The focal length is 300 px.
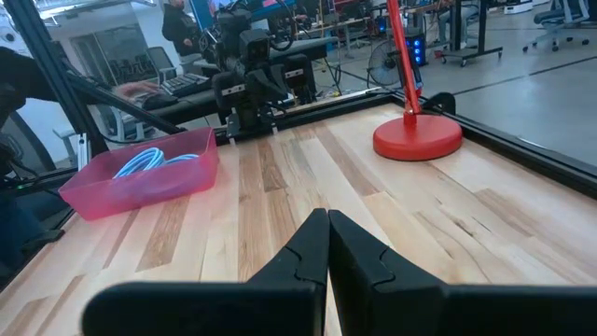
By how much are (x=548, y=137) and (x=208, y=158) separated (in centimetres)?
280.2

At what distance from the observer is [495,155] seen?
0.453m

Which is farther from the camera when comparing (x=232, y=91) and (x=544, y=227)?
(x=232, y=91)

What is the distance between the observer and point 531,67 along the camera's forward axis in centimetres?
393.5

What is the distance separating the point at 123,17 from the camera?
430.4cm

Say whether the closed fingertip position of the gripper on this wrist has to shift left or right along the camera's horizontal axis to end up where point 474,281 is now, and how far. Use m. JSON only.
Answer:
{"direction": "right", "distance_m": 0.151}

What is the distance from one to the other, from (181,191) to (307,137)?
29.1 centimetres

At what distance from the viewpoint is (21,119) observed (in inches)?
69.49

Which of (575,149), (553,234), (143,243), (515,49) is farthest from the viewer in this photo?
(515,49)

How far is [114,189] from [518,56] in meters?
5.638

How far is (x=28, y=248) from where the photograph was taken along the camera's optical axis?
484mm

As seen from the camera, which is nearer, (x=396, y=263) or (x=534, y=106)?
(x=396, y=263)

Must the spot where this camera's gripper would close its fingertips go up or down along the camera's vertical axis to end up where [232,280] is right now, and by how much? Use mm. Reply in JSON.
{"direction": "down", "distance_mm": 105}

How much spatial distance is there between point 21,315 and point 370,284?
47.0 cm

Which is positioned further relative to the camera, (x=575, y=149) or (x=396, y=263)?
(x=575, y=149)

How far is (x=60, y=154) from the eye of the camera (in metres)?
1.901

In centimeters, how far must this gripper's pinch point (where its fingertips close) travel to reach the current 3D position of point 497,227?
30.4

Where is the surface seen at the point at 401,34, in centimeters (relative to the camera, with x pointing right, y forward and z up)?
(17.8, 51.8, 23.4)

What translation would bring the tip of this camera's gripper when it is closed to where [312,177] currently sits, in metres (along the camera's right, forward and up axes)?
(0.014, 0.399, 0.006)

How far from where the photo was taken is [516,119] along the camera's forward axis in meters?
2.733

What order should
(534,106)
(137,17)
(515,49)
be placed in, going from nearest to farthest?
1. (534,106)
2. (137,17)
3. (515,49)

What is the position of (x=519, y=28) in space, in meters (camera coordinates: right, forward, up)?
(3.887, 5.273, 2.493)

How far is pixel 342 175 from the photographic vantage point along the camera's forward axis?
0.498 m

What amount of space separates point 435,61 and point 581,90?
247.9 cm

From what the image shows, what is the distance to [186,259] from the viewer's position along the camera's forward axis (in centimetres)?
38.6

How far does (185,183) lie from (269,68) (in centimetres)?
25.6

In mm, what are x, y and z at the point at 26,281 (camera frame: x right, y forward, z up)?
(-370, 409, -151)
